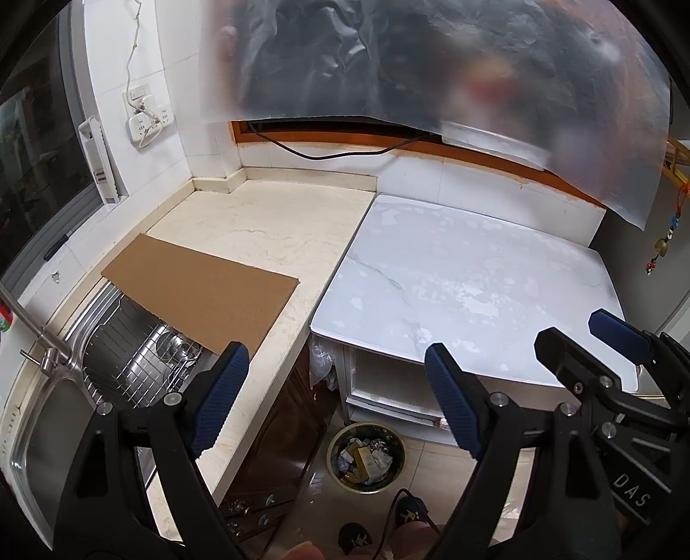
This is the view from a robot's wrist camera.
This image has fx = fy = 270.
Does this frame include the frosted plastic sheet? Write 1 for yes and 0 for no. 1
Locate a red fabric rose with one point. I don't see the red fabric rose anywhere in the frame.
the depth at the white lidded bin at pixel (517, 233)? This image doesn't seem to have a white lidded bin in it.
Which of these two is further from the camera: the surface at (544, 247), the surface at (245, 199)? the surface at (245, 199)
